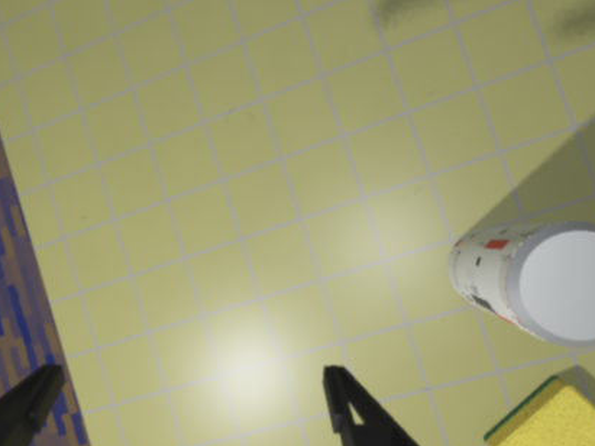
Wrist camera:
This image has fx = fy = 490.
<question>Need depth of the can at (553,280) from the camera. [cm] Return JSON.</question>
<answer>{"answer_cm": 21.5}</answer>
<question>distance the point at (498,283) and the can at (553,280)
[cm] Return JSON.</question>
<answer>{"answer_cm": 2.2}</answer>
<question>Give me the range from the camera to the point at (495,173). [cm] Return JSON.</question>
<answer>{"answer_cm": 34.9}</answer>
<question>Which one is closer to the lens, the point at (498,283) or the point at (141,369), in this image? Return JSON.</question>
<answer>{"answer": "point at (498,283)"}</answer>
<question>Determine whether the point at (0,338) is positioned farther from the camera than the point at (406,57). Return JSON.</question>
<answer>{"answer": true}</answer>
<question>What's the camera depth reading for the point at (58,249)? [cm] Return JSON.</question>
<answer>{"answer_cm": 37.9}</answer>
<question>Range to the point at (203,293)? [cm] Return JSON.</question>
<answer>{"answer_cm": 36.6}</answer>
